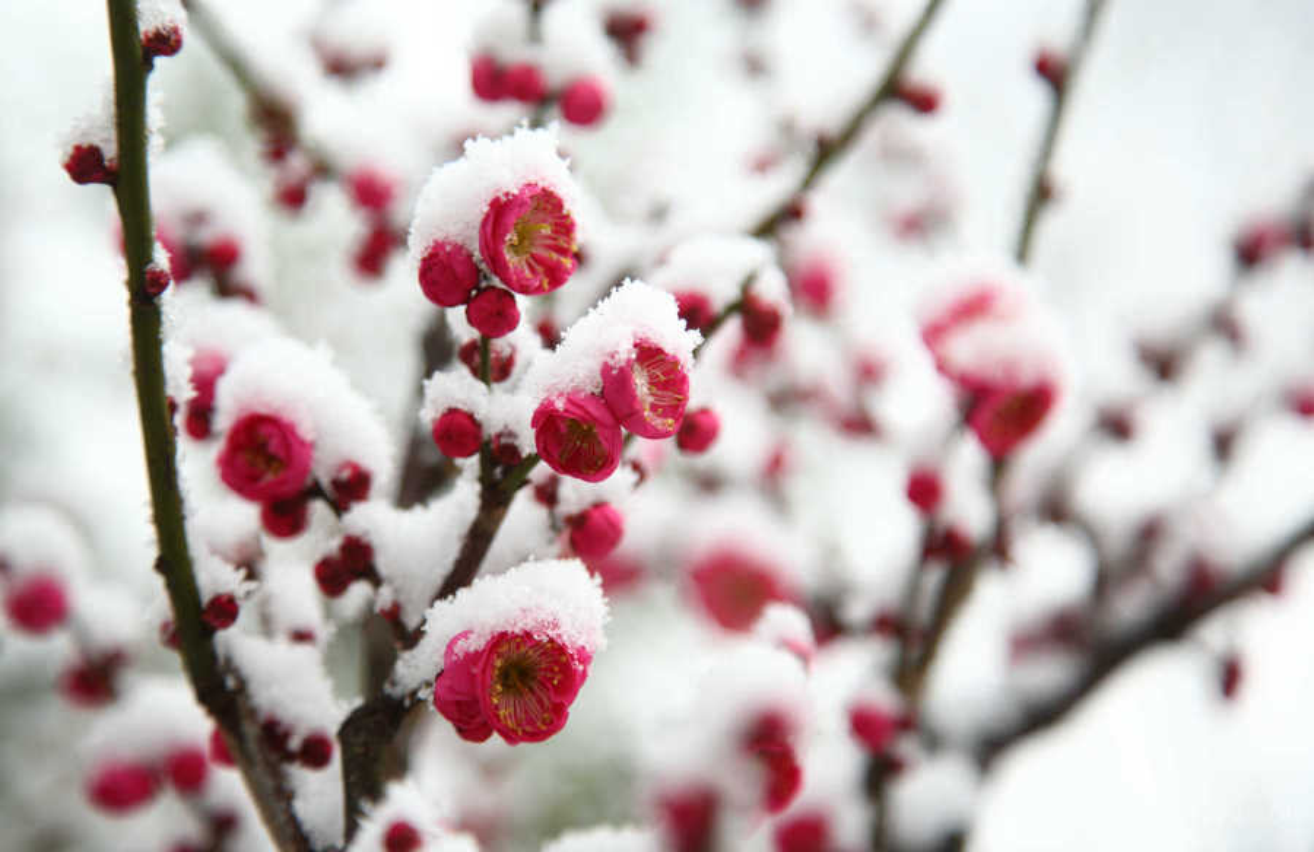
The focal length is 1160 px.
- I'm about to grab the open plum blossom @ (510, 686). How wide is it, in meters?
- 0.021 m
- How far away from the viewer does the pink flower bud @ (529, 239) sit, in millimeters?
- 165 mm
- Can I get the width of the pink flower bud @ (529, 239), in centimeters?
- 1.5 cm
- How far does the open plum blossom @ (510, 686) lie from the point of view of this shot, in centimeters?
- 16.3 cm
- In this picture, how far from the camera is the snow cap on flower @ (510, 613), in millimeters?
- 158 mm
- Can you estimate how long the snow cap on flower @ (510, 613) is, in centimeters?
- 3.0 cm
